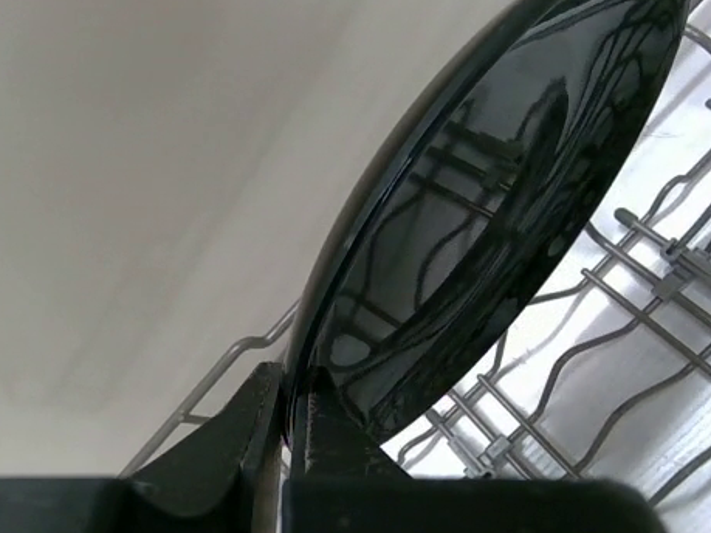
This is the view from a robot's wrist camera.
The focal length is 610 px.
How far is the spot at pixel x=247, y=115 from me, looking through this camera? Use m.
0.251
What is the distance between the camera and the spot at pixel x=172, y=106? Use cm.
22.6
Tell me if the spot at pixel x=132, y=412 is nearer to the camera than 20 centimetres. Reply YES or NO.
NO.
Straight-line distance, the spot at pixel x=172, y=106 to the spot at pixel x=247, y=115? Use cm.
3.4
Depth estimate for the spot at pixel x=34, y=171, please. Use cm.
20.6
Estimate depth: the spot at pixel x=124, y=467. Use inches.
12.8
